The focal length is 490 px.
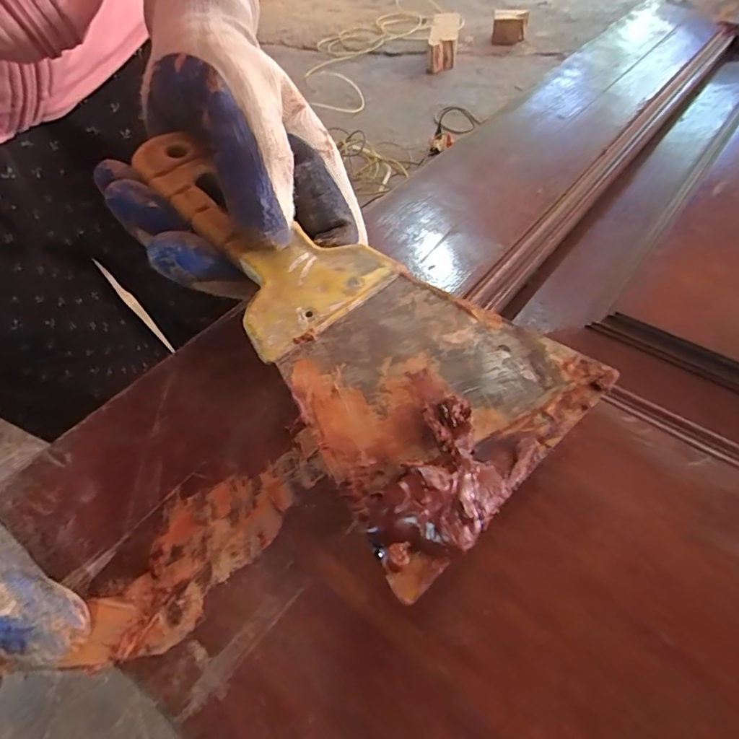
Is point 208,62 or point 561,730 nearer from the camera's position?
point 561,730

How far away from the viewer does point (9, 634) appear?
122 mm

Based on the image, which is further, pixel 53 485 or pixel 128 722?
pixel 128 722

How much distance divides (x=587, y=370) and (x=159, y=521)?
148 mm

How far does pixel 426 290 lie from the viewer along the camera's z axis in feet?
0.57

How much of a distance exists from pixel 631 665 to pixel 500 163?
26.5cm

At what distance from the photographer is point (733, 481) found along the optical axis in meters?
0.16

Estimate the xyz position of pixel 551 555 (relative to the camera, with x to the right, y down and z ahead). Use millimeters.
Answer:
(56, 57, 149)

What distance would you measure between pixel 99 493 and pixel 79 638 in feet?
0.15

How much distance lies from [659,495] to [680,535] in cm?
1.3

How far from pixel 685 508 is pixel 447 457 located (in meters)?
0.09

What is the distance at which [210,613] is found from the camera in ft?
0.46

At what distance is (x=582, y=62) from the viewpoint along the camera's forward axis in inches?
14.84

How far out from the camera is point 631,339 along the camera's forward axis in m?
0.21

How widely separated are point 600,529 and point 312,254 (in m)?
0.13

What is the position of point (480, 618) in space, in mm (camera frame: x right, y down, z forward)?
(32, 71, 138)

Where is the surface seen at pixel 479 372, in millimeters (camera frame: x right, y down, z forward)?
(35, 1, 156)

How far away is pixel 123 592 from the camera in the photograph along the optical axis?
144 mm

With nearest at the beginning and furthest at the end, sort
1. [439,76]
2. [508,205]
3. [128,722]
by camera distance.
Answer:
[508,205] < [128,722] < [439,76]

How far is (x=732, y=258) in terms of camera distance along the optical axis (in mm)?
237

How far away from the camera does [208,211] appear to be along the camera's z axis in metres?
0.18

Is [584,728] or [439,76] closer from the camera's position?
[584,728]

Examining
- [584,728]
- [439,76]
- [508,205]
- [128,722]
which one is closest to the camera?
[584,728]
